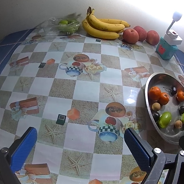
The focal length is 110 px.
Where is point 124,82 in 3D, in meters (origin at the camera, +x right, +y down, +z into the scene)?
(0.099, -0.030, 0.306)

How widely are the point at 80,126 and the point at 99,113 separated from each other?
56 millimetres

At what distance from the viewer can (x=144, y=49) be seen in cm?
40.6

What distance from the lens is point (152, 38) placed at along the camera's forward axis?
416 millimetres

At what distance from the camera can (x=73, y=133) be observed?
0.722 ft

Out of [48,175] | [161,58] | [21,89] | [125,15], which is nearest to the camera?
[48,175]

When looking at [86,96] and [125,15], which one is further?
[125,15]

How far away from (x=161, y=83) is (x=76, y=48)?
1.094 feet

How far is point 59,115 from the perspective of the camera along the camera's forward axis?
239 millimetres

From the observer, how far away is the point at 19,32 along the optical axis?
1.559ft

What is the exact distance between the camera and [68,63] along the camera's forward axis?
0.33m

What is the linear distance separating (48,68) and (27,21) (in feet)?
1.51

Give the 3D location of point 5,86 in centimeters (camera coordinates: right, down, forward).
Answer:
(-29.3, -2.3, 27.0)

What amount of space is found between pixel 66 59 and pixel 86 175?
33.9 cm

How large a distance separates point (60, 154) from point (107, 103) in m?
0.17

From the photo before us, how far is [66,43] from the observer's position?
385mm

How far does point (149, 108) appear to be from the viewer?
0.756ft

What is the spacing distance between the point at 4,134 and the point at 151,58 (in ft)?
1.91

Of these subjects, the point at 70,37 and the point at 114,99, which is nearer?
the point at 114,99

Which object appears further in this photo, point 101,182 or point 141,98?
point 141,98

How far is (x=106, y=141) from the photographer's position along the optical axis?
217 millimetres

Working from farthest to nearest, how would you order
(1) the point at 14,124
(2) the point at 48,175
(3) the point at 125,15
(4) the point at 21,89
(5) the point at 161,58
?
(3) the point at 125,15 → (5) the point at 161,58 → (4) the point at 21,89 → (1) the point at 14,124 → (2) the point at 48,175

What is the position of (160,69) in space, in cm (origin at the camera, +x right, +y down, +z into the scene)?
(27.4, -9.3, 35.1)
